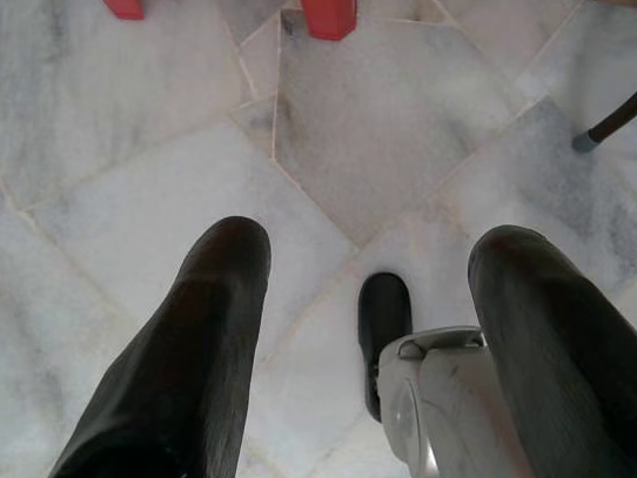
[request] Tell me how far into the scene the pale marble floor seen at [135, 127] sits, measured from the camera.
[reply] 659 mm.
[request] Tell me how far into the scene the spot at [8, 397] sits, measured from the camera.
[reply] 664 mm.
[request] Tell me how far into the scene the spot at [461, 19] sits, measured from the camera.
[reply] 642 mm.
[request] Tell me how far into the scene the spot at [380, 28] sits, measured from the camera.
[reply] 645 mm.
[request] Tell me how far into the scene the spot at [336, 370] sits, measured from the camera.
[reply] 642 mm.
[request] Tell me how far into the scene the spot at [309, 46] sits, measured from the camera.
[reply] 648 mm.
